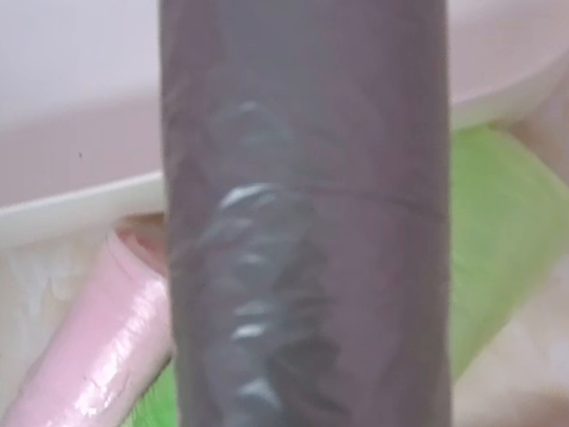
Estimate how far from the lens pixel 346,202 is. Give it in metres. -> Roughly 0.058 m.
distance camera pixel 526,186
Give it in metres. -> I'd estimate 0.172 m.
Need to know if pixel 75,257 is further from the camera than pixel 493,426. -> Yes.
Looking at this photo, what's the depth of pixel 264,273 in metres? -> 0.058 m, roughly.
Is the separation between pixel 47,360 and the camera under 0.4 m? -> Yes.
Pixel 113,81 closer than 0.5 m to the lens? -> Yes.
